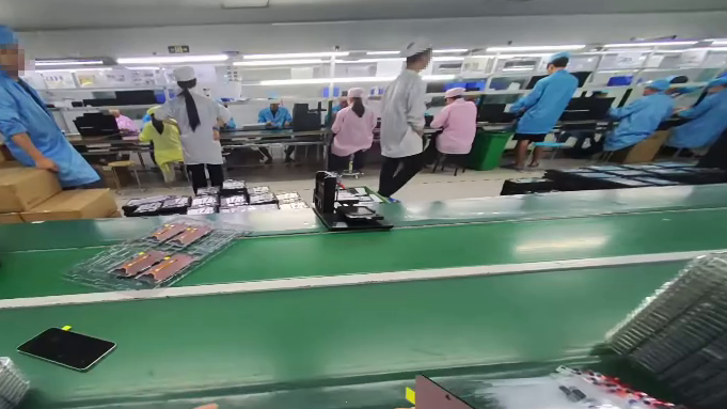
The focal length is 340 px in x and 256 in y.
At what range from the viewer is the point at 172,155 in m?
3.779

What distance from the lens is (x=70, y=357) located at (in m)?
0.393

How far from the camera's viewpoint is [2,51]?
5.501ft

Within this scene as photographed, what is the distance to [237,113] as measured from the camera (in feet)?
15.461

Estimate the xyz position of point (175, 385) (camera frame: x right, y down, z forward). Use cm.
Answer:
(-25.8, 33.5, 37.2)

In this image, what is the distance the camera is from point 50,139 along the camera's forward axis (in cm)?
186.1

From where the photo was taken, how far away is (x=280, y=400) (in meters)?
0.370

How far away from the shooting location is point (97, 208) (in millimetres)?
1740

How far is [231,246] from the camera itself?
0.856m

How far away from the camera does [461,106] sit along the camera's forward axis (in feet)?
15.077
